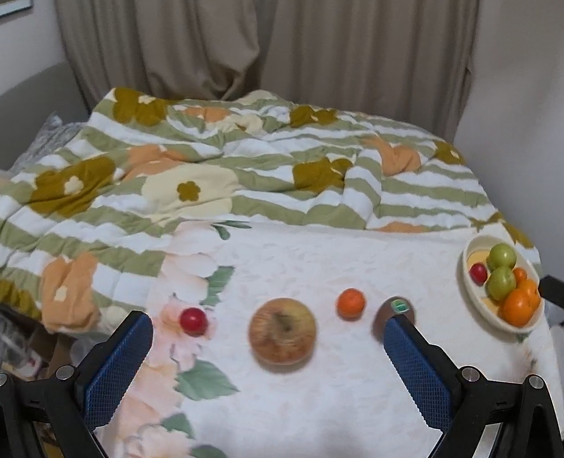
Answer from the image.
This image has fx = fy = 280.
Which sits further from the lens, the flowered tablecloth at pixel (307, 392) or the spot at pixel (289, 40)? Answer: Of the spot at pixel (289, 40) and the flowered tablecloth at pixel (307, 392), the one sitting further away is the spot at pixel (289, 40).
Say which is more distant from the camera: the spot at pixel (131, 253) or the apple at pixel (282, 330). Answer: Seen from the camera, of the spot at pixel (131, 253) and the apple at pixel (282, 330) the further one is the spot at pixel (131, 253).
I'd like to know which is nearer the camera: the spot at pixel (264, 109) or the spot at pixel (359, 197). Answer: Out of the spot at pixel (264, 109) and the spot at pixel (359, 197), closest to the camera is the spot at pixel (359, 197).
